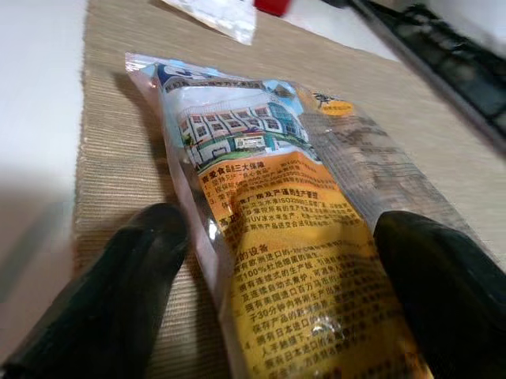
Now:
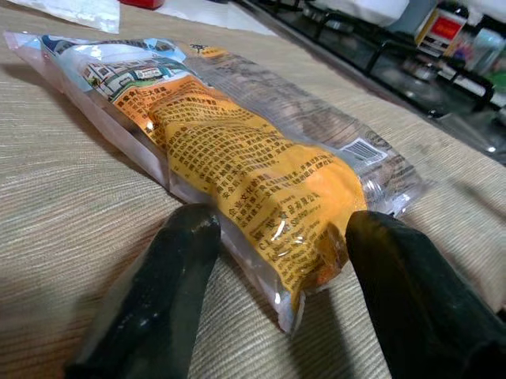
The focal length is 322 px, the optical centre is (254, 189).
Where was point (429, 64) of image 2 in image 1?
out of view
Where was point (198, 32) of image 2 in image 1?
[324, 51]
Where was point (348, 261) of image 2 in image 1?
out of view
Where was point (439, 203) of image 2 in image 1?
out of view
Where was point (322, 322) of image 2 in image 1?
out of view
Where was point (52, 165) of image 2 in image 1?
hidden
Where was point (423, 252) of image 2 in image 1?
on the gripper
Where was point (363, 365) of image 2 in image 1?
out of view
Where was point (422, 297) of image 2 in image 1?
on the gripper
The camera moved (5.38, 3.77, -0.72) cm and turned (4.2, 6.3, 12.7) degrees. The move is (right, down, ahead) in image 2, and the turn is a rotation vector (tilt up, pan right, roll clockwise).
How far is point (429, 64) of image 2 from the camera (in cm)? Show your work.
In image 1: out of view, so can't triangulate
Depth ≈ 39.5 cm
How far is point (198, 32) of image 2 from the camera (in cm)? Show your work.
In image 1: (324, 51)
Lens distortion: small
With the camera's turn undone = (324, 51) rotated by (-4.2, -6.3, -12.7) degrees = (258, 72)
Shift in x = 258 − 198 = 60 px
Pixels from centre = 258 − 254 = 4 px
Depth = (focal length × move right − pixels from centre × move ahead) / shift = (322 × 5.38 − 4 × (-0.72)) / 60 = (1732.36 − (-2.88)) / 60 = 1735.24 / 60 = 28.9 cm
